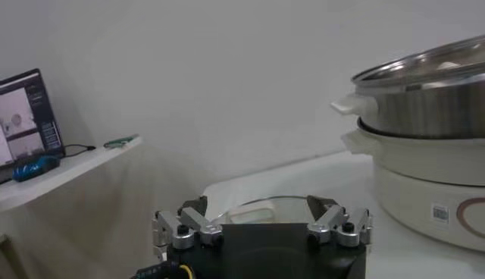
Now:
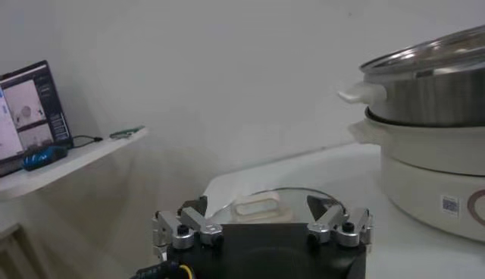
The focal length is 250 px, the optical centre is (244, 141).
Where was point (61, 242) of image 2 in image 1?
[50, 253]
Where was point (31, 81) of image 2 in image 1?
[22, 89]
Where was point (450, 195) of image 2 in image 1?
[440, 204]
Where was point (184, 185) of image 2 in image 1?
[178, 193]
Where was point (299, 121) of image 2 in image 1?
[293, 129]
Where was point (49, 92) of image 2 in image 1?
[41, 101]
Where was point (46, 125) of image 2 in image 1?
[37, 134]
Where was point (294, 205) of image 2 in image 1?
[289, 214]
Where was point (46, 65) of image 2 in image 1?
[38, 73]
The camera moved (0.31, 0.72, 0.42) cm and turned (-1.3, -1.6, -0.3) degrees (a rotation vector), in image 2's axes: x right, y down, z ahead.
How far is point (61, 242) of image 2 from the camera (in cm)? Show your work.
Match in image 1: (50, 253)
Lens distortion: small
With the camera's turn undone = (50, 253) rotated by (1.3, 1.6, 0.3) degrees = (62, 243)
Parallax in x = 62 − 61 = 1 px, too small to triangulate
Estimated depth ≈ 95.7 cm
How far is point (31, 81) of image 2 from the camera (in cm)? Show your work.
Match in image 1: (22, 89)
Lens distortion: small
With the camera's turn undone = (22, 89) rotated by (1.3, 1.6, 0.3) degrees = (33, 83)
Parallax in x = 33 − 31 = 2 px, too small to triangulate
Estimated depth ≈ 69.6 cm
